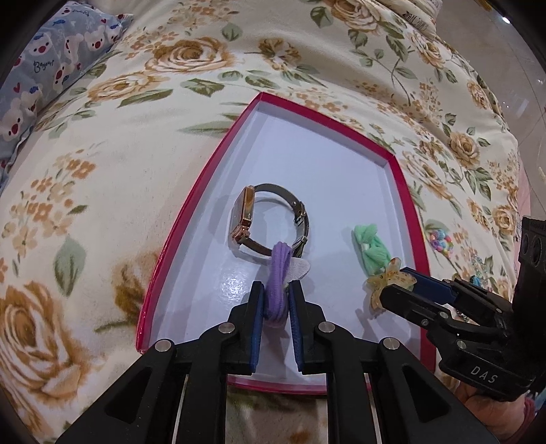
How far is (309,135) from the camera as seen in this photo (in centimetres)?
24.9

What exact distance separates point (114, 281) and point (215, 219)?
92mm

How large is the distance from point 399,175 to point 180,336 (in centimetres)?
29.8

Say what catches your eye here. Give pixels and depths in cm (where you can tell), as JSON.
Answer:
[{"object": "red-rimmed box", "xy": [404, 192], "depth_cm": 22.6}, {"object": "rose-gold watch", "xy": [249, 219], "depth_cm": 13.1}, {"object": "purple hair tie", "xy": [278, 277]}, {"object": "green hair tie", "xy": [370, 248]}, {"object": "colourful bead bracelet", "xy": [442, 241]}, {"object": "blue bear-print pillow", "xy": [51, 61]}]

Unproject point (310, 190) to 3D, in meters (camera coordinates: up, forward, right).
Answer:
(0.041, 0.197, 0.033)

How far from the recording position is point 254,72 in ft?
1.08

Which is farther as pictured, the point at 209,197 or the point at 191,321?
the point at 209,197

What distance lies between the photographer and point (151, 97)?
23.2cm

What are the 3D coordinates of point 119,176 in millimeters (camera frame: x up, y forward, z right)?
(55, 156, -151)

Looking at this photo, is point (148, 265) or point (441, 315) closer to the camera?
point (441, 315)

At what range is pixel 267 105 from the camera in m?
0.24

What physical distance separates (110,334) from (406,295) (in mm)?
210

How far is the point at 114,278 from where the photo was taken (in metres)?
0.12

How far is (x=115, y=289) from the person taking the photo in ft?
0.38

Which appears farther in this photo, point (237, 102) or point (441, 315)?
point (237, 102)

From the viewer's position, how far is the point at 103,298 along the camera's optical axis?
0.11 m

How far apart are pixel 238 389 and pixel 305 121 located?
0.29 m

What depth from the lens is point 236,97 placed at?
0.28 metres
